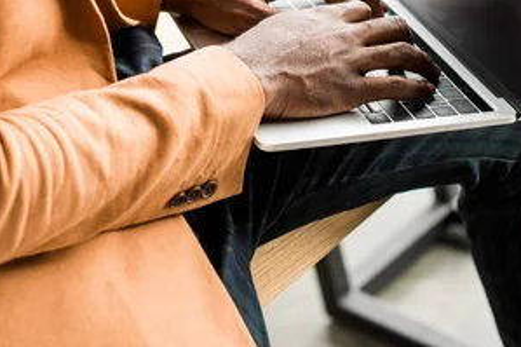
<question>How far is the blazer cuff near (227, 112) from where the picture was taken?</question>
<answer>Roughly 168.3 centimetres.</answer>
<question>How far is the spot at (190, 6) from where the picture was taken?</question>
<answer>Roughly 198.6 centimetres.</answer>
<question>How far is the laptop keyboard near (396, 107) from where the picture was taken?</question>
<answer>Roughly 177.9 centimetres.</answer>
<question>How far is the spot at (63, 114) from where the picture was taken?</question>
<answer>Roughly 162.2 centimetres.</answer>
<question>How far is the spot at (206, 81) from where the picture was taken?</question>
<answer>Roughly 168.8 centimetres.</answer>
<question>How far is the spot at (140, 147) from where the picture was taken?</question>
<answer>Roughly 162.9 centimetres.</answer>
